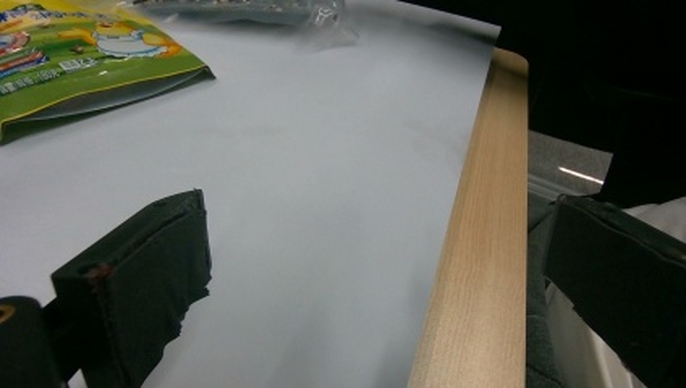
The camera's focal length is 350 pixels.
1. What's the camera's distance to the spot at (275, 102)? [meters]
0.25 m.
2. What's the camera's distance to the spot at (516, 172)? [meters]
0.26 m.
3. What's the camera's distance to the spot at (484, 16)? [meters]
0.44 m.
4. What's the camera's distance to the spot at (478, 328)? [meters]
0.17 m.
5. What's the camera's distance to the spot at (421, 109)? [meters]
0.27 m.
